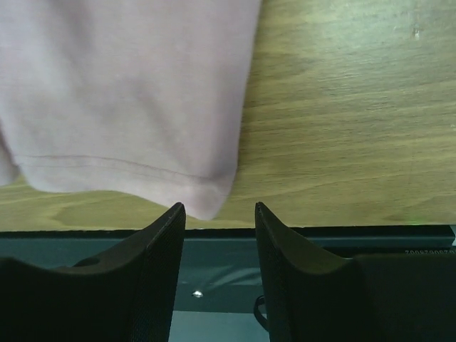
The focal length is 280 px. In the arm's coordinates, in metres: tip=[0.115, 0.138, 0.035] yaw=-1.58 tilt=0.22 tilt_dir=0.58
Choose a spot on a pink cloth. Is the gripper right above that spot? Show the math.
Pink cloth: at (122, 92)
Going straight down, the gripper lands at: (224, 180)
Error right in the picture ≈ -0.049 m
Error up in the picture ≈ 0.054 m
Picture right, in the arm's axes = (cos(yaw), sin(yaw)) = (cos(-1.58), sin(-1.58)) = (-0.009, -1.000)
Picture up, in the arm's axes = (-sin(yaw), cos(yaw)) = (1.000, -0.009)
Move = error right × picture right + error up × picture up = -0.049 × (-0.009, -1.000) + 0.054 × (1.000, -0.009) = (0.054, 0.049) m
Target = tip + move = (0.115, 0.138) + (0.054, 0.049) = (0.169, 0.187) m
Distance to move = √(0.054² + 0.049²) = 0.073 m
Lined up (within 0.02 m)? 0.073 ≥ 0.02, so no
